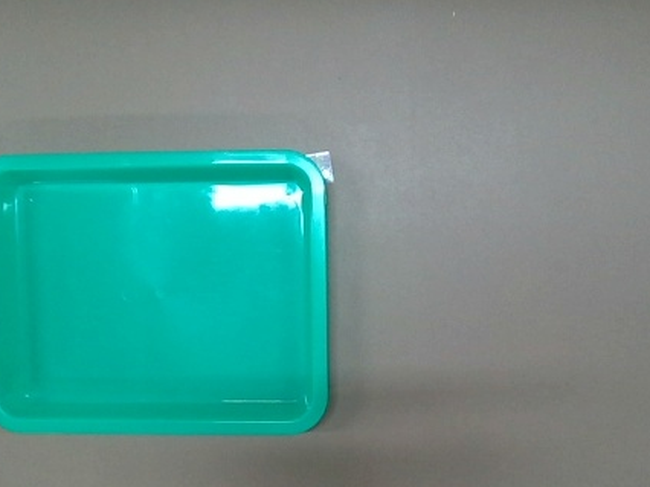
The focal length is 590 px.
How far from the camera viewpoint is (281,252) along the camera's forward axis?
0.574 m

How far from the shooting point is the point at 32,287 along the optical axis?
59.4 cm

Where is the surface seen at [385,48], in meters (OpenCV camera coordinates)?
(0.057, -0.183, 0.573)

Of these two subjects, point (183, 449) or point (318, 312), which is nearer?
point (318, 312)

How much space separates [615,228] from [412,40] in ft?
0.858

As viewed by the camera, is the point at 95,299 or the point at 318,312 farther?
the point at 95,299

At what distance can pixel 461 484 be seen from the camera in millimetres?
557

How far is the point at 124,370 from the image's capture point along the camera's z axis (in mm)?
584

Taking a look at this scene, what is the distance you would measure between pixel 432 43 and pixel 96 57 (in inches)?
12.67

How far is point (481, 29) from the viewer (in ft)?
1.860

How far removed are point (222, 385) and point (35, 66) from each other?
35.9 cm

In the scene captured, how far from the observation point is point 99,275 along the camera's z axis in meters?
0.588

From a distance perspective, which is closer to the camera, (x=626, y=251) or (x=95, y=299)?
(x=626, y=251)

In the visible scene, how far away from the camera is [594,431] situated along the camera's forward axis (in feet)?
1.802

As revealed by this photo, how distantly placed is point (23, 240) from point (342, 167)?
32.3cm

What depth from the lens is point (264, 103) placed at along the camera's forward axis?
1.906ft

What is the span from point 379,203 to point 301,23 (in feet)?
0.607

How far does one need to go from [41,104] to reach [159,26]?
0.452 feet

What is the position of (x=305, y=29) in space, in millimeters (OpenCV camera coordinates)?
(-17, -201, 580)

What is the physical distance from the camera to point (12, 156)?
0.571m

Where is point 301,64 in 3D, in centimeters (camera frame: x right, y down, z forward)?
(-2.2, -16.8, 57.9)
